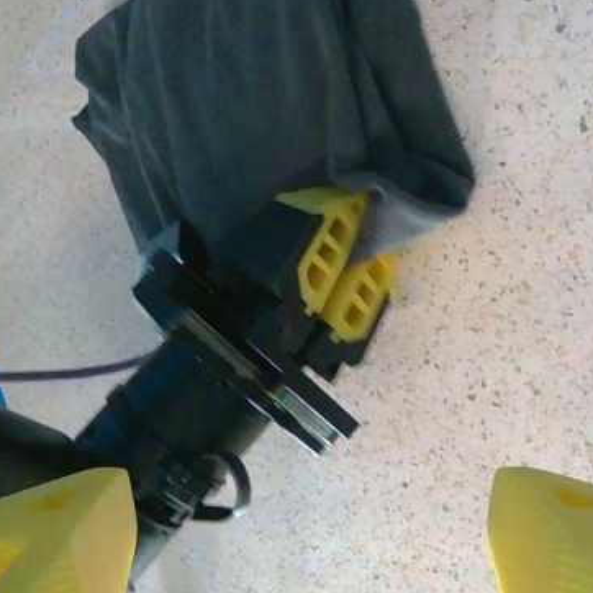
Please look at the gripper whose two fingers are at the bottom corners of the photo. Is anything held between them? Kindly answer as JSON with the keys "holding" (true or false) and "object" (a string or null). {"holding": false, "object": null}
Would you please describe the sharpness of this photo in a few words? Somewhat soft and grainy
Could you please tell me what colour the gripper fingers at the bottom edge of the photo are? Yellow
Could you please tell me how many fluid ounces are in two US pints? Two US pints are equal to 32 US fluid ounces.
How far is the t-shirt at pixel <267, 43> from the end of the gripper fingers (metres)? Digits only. 0.247
